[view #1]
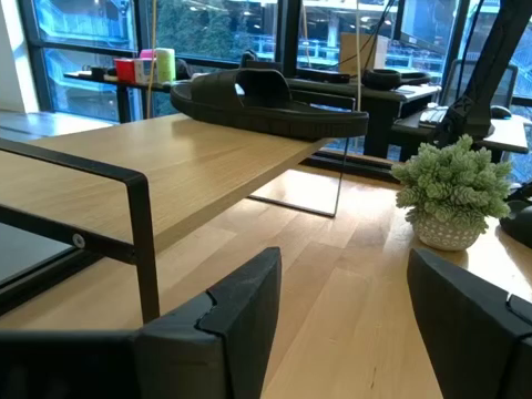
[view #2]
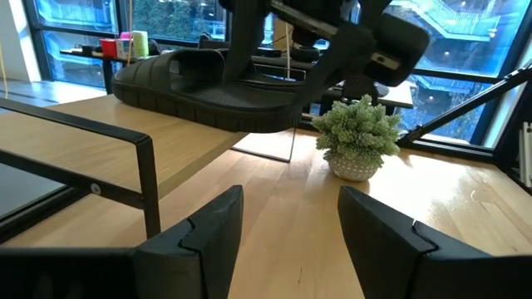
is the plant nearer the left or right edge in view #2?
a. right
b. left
a
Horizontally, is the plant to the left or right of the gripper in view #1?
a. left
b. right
b
